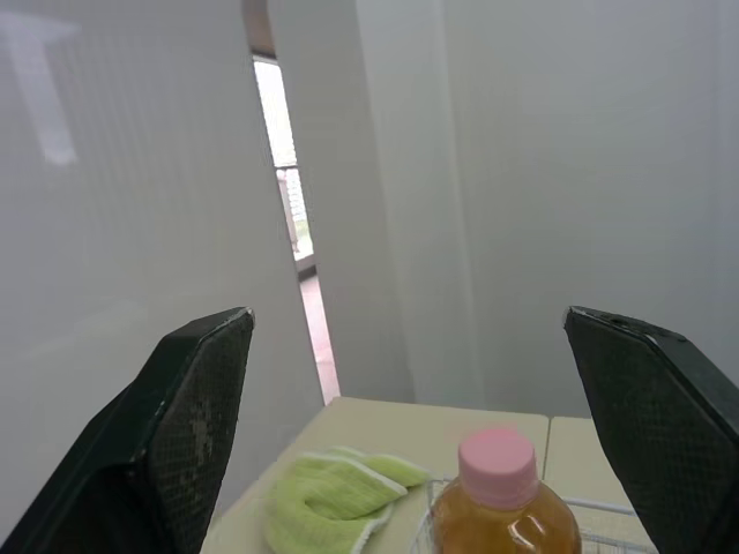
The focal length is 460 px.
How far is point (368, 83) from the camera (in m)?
0.80
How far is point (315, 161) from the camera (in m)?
0.89
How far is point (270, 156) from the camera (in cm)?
86.3
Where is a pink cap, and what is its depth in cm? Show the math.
Position in the image: (499, 454)
Endpoints: (495, 428), (500, 507)
Span in the image = sqrt((500 - 495)**2 + (507 - 428)**2) = 79 px
Physical span ~ 3.0 cm
Depth = focal length * physical span / span in the image = 460 * 3.0 / 79 = 17.5 cm
